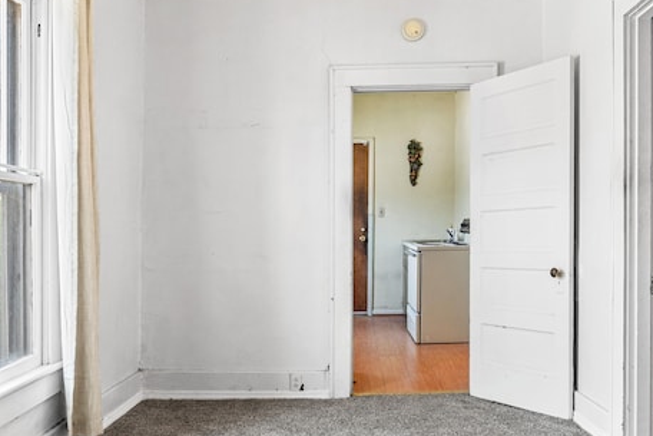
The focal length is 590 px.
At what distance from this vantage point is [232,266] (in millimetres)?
3713

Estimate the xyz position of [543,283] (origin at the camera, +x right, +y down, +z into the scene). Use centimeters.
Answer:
(121, 36, 323)

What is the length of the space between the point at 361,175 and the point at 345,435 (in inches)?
166

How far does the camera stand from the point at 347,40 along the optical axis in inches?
145

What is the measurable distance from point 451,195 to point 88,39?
16.0 ft

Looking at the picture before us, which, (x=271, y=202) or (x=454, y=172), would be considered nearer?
(x=271, y=202)

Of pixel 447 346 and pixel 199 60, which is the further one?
pixel 447 346

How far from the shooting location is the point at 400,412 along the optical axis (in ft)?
10.8

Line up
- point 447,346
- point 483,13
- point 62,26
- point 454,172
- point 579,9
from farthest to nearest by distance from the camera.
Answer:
point 454,172 → point 447,346 → point 483,13 → point 579,9 → point 62,26

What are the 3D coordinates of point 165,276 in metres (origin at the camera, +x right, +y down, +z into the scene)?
(-1.01, 0.37, 3.72)

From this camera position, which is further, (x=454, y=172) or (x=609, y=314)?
(x=454, y=172)

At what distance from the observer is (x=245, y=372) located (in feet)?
12.1

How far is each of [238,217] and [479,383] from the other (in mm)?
1807

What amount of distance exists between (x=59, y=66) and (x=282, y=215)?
5.22 feet

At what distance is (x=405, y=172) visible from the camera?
6.80 metres

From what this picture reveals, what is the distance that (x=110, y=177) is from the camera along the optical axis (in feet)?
10.7

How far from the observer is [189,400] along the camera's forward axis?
11.9ft

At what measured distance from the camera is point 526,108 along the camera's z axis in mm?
3309

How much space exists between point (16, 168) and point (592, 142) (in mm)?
2674

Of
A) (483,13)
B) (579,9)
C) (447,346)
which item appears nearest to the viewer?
(579,9)

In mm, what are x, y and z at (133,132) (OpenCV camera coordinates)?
(-1163, -515, 3573)

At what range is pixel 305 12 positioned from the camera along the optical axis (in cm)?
369

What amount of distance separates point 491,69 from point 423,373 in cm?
213
